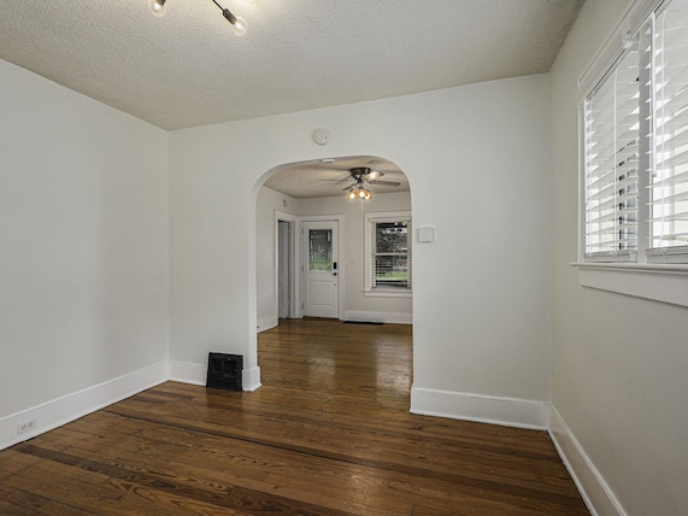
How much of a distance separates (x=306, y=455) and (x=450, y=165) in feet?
7.62

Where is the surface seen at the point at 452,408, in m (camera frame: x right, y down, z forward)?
(0.85, 1.18, 2.80)

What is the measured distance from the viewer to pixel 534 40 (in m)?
2.22

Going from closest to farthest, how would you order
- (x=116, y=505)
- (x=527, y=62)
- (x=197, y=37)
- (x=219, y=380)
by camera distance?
1. (x=116, y=505)
2. (x=197, y=37)
3. (x=527, y=62)
4. (x=219, y=380)

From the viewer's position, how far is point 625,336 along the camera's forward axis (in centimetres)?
145

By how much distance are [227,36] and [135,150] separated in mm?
1751

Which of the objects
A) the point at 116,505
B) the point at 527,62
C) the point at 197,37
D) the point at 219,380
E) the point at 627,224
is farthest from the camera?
the point at 219,380

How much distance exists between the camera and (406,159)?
2.90 metres

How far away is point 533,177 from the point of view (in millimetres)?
2635

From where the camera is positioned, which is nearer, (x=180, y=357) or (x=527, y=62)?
(x=527, y=62)

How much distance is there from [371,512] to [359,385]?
1.70m

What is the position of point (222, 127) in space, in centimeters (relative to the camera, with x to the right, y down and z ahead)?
(-121, -129, 343)

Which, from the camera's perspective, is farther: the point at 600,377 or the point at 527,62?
the point at 527,62

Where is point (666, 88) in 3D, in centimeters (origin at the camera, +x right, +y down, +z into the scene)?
(105, -55, 119)

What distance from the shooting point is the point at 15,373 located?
2.31 m

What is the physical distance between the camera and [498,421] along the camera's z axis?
106 inches

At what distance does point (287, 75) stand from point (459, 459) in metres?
2.84

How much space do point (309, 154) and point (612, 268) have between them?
7.82ft

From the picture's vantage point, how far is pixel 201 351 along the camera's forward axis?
349 centimetres

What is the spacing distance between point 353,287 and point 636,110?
5.88m

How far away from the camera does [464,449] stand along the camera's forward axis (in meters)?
2.33

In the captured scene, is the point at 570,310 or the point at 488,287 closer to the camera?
the point at 570,310

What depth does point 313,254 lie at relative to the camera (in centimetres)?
748
